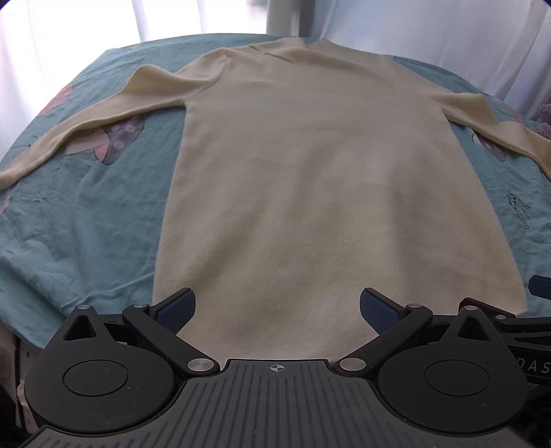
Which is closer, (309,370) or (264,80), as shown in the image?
(309,370)

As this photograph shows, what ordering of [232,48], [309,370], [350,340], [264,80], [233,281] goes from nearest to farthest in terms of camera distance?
[309,370], [350,340], [233,281], [264,80], [232,48]

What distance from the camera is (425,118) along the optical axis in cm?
31.1

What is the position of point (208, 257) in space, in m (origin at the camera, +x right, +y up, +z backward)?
(-0.054, -0.024, -0.200)

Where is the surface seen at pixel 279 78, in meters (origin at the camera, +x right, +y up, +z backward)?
(0.005, 0.228, -0.348)

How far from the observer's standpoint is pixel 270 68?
36.8 centimetres

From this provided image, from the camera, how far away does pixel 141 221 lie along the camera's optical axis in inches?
8.84

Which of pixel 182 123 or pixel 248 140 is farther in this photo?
pixel 182 123

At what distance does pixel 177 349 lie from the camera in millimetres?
66

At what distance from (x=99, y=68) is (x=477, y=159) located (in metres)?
0.840

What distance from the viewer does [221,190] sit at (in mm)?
236

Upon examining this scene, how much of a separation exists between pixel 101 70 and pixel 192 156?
1.660 feet

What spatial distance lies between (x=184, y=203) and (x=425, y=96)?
41.2 cm

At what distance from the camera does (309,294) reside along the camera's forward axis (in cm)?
18.9

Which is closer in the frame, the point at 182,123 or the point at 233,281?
the point at 233,281

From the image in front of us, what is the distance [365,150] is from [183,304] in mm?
242

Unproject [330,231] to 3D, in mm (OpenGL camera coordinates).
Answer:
(47, -4, -217)

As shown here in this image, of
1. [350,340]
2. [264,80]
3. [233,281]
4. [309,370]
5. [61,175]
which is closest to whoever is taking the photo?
[309,370]

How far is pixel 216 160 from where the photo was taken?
25.6cm

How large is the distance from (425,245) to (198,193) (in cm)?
21.7

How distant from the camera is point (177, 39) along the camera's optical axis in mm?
477

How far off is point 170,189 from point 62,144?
0.257m

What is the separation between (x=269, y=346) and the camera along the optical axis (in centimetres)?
16.8
